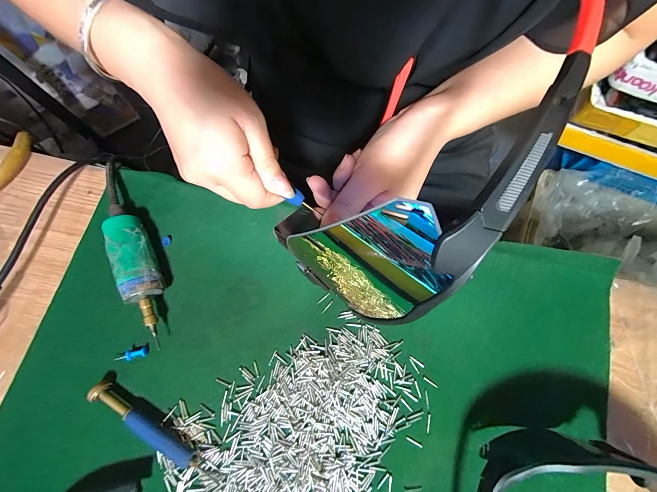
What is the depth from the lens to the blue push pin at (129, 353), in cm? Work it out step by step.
Opposite edges: (115, 358), (149, 349)
Actual size across the line of sight ≈ 2.6 cm
Apparent size = √((149 − 115)² + (358 − 349)²) = 35 px
Focal length ≈ 290 px
Depth = focal length × actual size ÷ apparent size = 290 × 2.6 ÷ 35 = 21.5 cm
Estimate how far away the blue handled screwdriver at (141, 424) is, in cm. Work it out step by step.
Opposite edges: (93, 386), (193, 460)
Actual size across the line of sight ≈ 8.6 cm
Apparent size = √((193 − 93)² + (460 − 386)²) = 124 px
Depth = focal length × actual size ÷ apparent size = 290 × 8.6 ÷ 124 = 20.1 cm
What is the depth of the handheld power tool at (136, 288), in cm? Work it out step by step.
Opposite edges: (114, 215), (158, 346)
Actual size across the line of sight ≈ 10.6 cm
Apparent size = √((158 − 114)² + (346 − 215)²) = 138 px
Depth = focal length × actual size ÷ apparent size = 290 × 10.6 ÷ 138 = 22.3 cm
